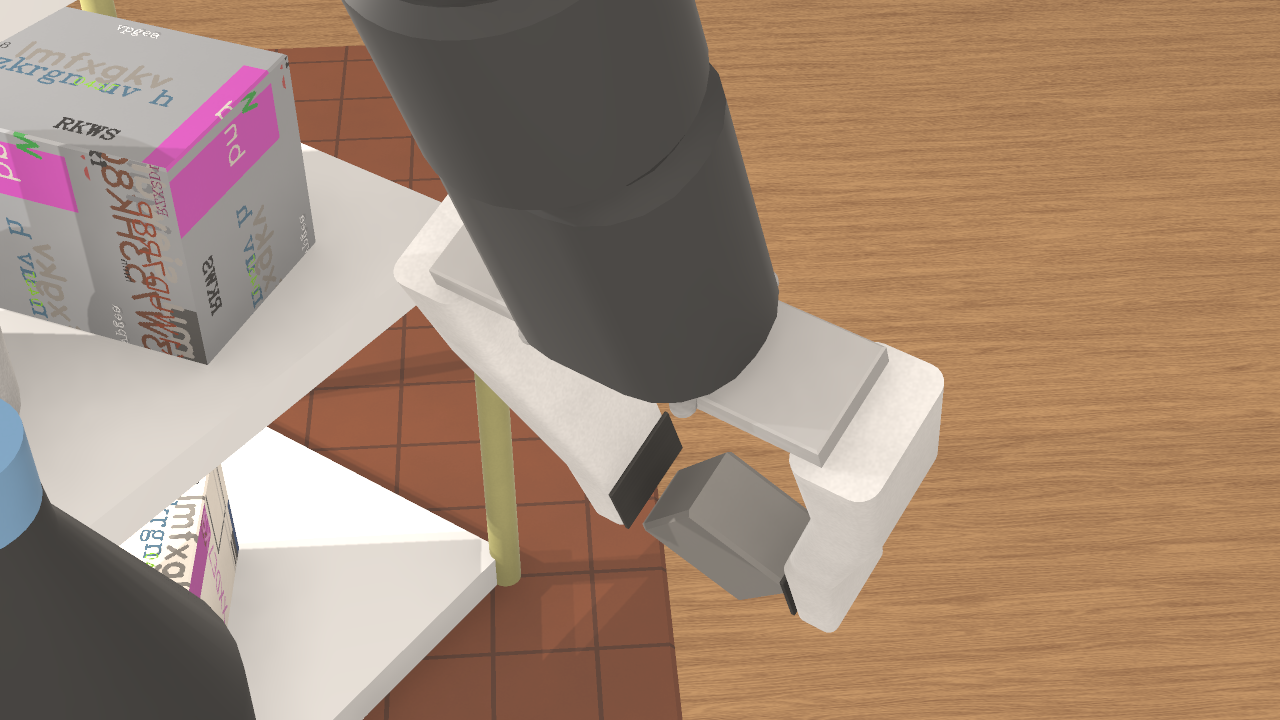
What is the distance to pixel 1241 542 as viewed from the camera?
199.5 centimetres

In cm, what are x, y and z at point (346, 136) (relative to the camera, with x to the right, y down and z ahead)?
(-15.5, -11.8, 96.3)

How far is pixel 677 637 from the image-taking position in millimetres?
1896

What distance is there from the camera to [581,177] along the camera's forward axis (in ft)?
0.861

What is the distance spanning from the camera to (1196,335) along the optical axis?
226.2cm

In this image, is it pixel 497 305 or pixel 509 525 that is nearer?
pixel 497 305

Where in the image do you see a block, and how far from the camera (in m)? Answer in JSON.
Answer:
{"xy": [729, 524], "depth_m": 0.400}

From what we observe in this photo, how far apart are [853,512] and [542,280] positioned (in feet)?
0.228

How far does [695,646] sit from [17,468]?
159.0 cm

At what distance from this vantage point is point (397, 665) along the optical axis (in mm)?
679

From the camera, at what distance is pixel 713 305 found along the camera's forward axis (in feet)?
0.983

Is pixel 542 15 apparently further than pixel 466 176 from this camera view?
No

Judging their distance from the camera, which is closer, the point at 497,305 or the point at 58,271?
the point at 497,305

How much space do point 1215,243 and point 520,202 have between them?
2.277 meters

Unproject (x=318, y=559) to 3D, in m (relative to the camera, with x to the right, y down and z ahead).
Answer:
(-0.126, 0.078, 0.713)

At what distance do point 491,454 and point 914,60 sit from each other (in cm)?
218.6

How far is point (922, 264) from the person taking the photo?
2373 millimetres

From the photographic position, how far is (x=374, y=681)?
0.669m
